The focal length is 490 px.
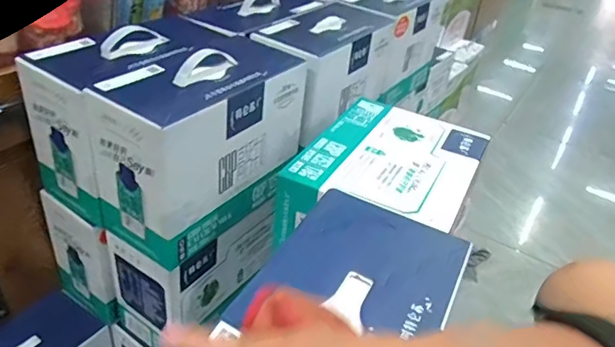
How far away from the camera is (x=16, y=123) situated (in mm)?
663

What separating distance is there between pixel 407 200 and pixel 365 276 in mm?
232

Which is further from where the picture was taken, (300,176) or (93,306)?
(93,306)

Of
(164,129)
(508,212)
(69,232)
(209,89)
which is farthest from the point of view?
(508,212)

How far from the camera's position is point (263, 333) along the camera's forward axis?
11.12 inches

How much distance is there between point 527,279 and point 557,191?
1.412 ft

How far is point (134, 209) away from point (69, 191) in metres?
0.135

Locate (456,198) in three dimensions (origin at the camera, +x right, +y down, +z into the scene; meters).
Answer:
(0.169, 0.028, 0.562)

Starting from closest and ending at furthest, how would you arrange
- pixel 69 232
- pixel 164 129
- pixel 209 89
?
1. pixel 164 129
2. pixel 209 89
3. pixel 69 232

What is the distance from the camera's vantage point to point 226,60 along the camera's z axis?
650 mm

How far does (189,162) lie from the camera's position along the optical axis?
1.852 ft

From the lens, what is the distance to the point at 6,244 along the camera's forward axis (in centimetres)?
72.7

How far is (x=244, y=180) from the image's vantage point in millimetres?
675

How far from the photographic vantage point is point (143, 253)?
2.105 ft

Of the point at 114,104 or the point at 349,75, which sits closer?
the point at 114,104

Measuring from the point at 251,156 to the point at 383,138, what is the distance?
0.604 ft

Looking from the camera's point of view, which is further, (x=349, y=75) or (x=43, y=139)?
(x=349, y=75)

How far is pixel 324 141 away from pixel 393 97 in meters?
0.480

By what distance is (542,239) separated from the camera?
4.492 ft

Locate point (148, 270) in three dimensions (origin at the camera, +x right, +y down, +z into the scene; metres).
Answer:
(-0.212, 0.129, 0.656)

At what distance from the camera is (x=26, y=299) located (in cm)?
78.0

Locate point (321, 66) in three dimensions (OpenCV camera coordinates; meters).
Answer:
(0.021, -0.160, 0.741)

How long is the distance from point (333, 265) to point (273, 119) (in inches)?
13.97
